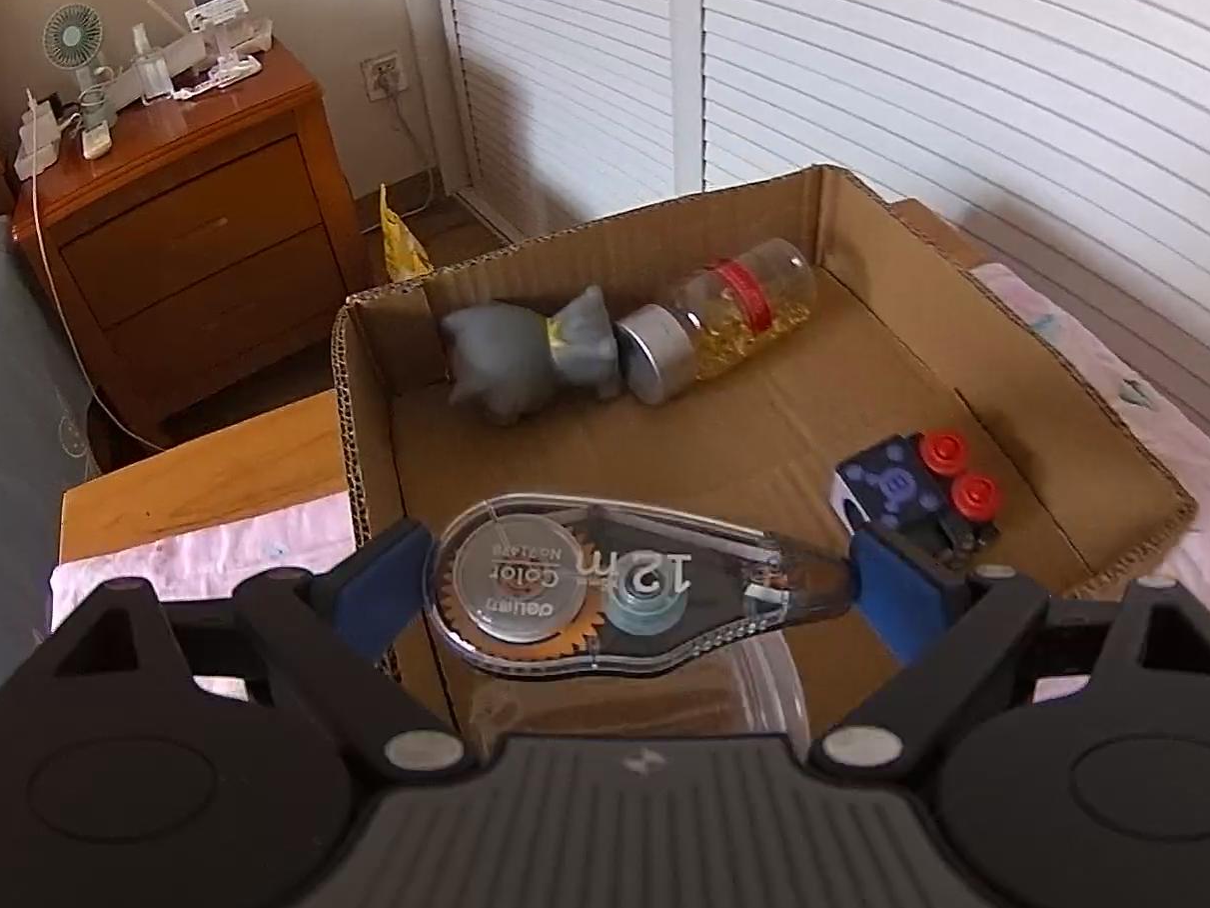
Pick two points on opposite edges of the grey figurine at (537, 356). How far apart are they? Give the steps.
Physical span: about 6.8 cm
Edges: (453, 371), (614, 343)
Span in the image = sqrt((614 - 453)^2 + (371 - 343)^2) = 163 px
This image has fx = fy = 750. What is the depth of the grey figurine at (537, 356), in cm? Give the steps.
Distance = focal length * physical span / span in the image = 750 * 6.8 / 163 = 31.3 cm
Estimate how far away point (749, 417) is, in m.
0.321
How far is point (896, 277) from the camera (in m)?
0.338
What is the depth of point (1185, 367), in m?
0.420
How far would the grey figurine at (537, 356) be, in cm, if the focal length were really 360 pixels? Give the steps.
Distance = focal length * physical span / span in the image = 360 * 6.8 / 163 = 15.0 cm
